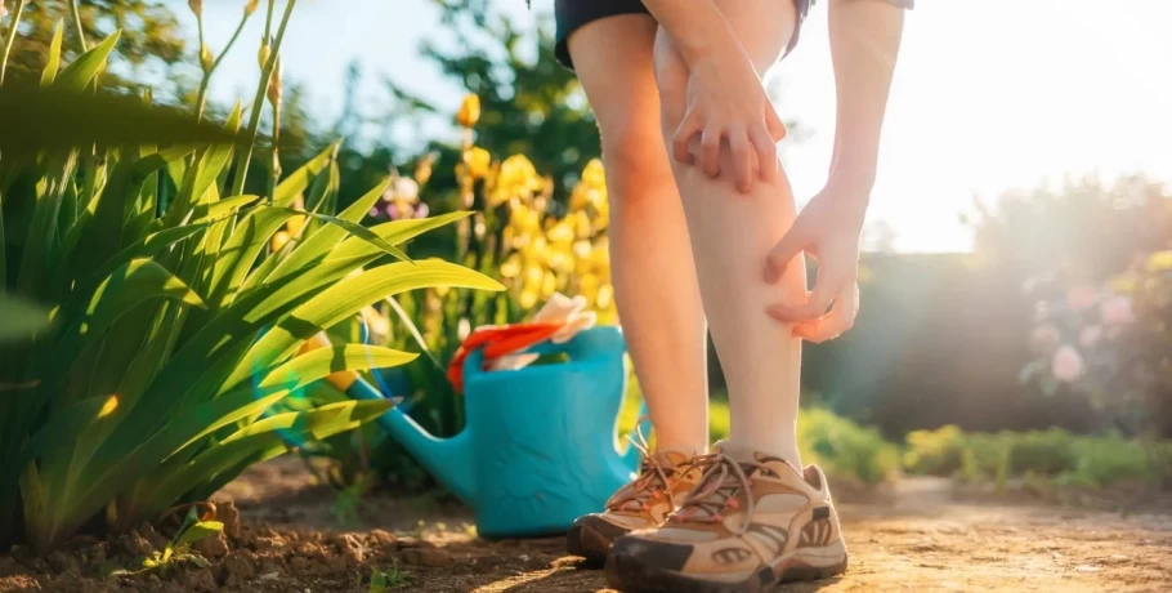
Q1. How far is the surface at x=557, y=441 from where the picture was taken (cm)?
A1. 246 centimetres

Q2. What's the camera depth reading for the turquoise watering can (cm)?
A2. 245 centimetres

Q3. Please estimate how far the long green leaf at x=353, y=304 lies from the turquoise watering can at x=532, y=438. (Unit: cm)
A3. 55 centimetres

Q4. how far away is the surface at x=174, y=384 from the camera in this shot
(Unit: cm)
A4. 187 centimetres

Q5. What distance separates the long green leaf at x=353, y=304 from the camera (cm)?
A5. 198 centimetres

